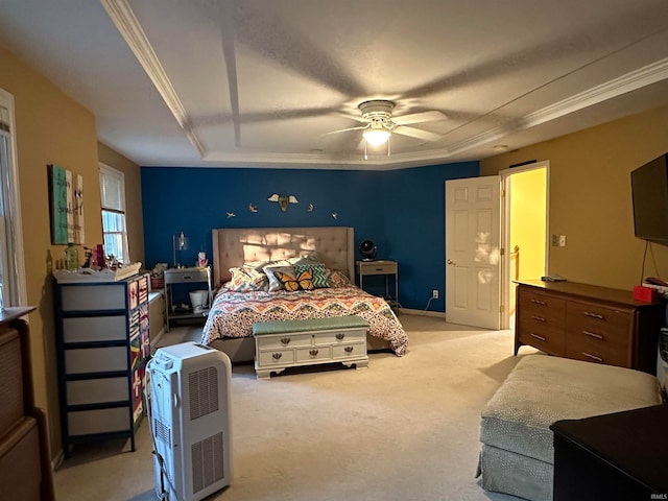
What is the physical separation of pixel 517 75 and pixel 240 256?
427cm

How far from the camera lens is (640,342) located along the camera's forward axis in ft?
9.35

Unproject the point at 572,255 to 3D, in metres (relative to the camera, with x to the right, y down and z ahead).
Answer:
(2.49, 0.05, 4.09)

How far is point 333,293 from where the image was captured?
185 inches

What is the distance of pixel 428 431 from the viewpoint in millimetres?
2637

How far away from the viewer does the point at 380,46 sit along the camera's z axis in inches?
91.0

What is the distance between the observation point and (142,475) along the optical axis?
7.30 ft

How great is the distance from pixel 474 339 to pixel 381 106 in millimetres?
3038

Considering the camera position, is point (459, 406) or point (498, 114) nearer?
point (459, 406)

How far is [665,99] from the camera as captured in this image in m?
2.97

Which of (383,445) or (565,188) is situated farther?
(565,188)

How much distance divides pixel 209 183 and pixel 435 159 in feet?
10.9

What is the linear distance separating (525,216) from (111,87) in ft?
17.9

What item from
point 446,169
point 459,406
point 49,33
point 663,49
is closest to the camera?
point 49,33

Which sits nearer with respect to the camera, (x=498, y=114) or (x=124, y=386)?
(x=124, y=386)

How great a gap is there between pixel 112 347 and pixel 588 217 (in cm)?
426

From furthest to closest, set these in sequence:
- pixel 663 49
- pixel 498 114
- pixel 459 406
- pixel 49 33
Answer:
pixel 498 114 > pixel 459 406 > pixel 663 49 > pixel 49 33

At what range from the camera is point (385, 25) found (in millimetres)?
2072

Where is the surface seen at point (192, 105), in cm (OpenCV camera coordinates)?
(-118, -121, 328)

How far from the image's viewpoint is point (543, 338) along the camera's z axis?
379 centimetres

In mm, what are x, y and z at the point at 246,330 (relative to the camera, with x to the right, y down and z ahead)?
(-869, 796, 3910)

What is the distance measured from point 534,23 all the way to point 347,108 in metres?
1.64

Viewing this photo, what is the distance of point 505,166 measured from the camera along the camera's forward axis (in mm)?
5117
